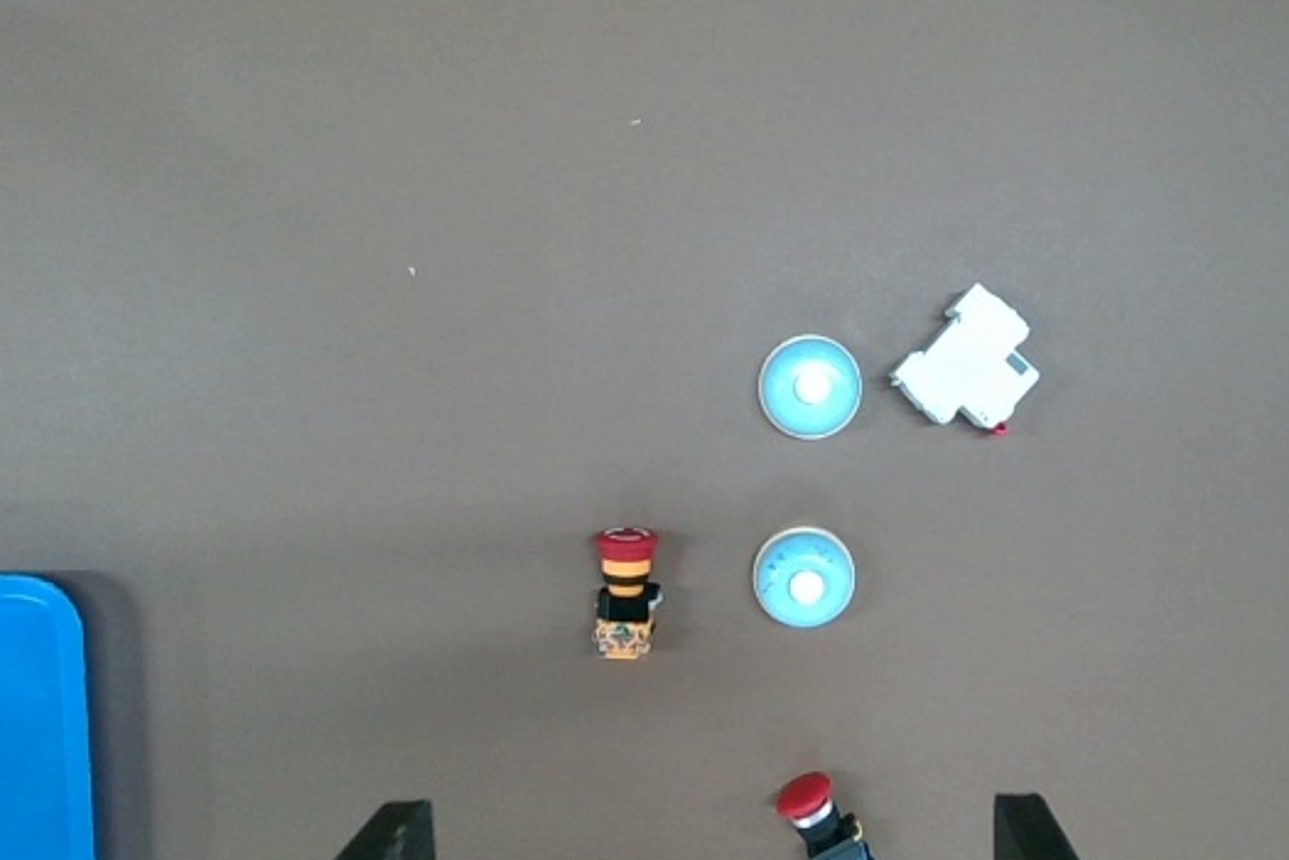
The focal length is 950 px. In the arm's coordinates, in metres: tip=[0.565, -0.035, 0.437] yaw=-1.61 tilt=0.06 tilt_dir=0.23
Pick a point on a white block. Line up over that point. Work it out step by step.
White block: pixel (966, 357)
Where the gripper would land: (764, 519)
Offset right in the image ≈ 0.121 m
Offset up in the image ≈ 0.099 m
Image right, in the arm's axes = (cos(yaw), sin(yaw)) = (cos(-1.61), sin(-1.61)) = (-0.039, -0.999)
Image up, in the arm's axes = (-sin(yaw), cos(yaw)) = (0.999, -0.039)
Move = offset right × image right + offset up × image up = 0.121 × (-0.039, -0.999) + 0.099 × (0.999, -0.039) = (0.094, -0.125) m
Target = tip + move = (0.565, -0.035) + (0.094, -0.125) = (0.659, -0.160) m
Distance to move = √(0.094² + (-0.125)²) = 0.156 m
Lined up already (within 0.02 m)? 0.156 ≥ 0.02, so no
